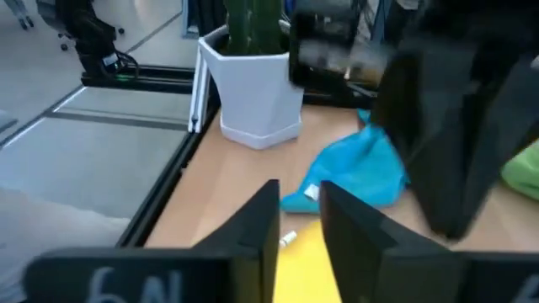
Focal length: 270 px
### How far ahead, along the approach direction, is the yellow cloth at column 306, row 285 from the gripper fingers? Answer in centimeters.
9 centimeters

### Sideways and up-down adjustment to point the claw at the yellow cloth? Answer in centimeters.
Right by 2 centimeters, down by 15 centimeters

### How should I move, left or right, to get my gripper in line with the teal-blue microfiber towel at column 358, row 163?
Right

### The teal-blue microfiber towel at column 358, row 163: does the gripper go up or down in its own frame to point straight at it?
Down

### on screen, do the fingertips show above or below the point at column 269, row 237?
Above

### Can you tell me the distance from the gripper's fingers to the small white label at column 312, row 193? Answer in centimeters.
21 centimeters

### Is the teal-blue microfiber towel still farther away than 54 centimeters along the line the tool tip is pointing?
No

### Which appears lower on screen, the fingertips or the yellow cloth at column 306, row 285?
The yellow cloth at column 306, row 285

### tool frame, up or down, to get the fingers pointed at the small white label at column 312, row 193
Down

